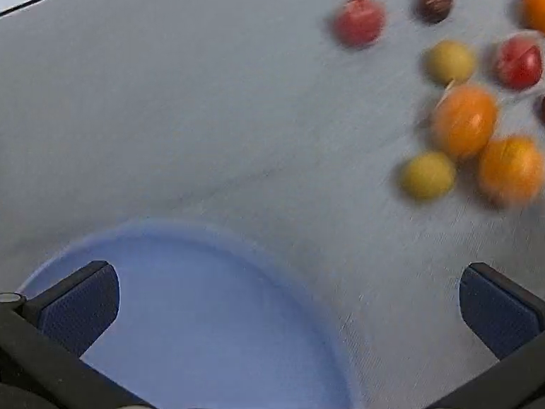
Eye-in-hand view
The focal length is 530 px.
Real dimensions only: which is smaller, the speckled yellow fruit near (428,175) or the orange fruit near (463,122)?
A. the orange fruit B. the speckled yellow fruit
B
Tell me whether the speckled yellow fruit near (428,175) is left or right of the blue plate near (215,329) in the image.
A. left B. right
B
Is the orange fruit near (463,122) positioned on the right or on the left of the blue plate near (215,329), as seen in the image?
A. right B. left
A
In image coordinates, must the speckled yellow fruit near (428,175) move up or down to reach the blue plate near (215,329)?
A. down B. up
A
